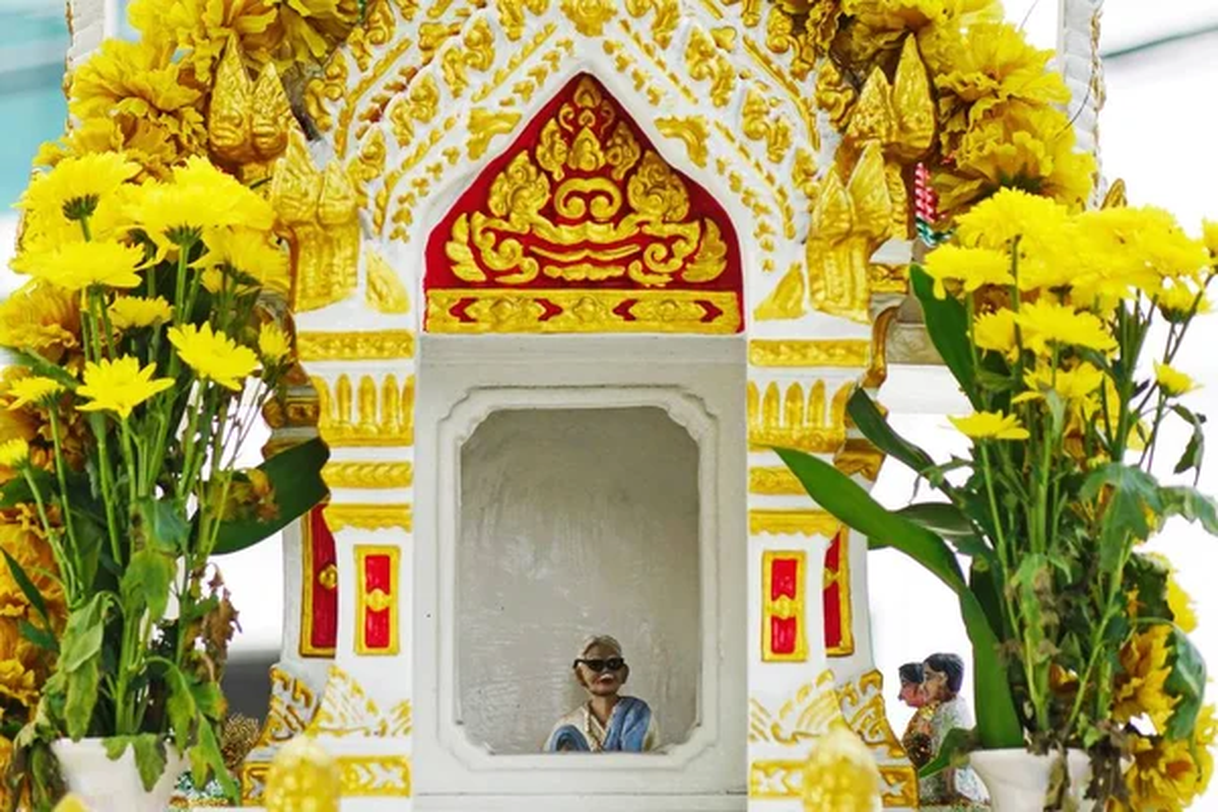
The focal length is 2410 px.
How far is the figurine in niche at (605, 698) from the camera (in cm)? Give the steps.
Endpoints: (601, 635), (601, 752)
Real size ≈ 23.3 cm
Apparent size = 752 − 635 = 117 px
Depth = focal length × real size ÷ apparent size = 2410 × 23.3 ÷ 117 = 479.9 cm
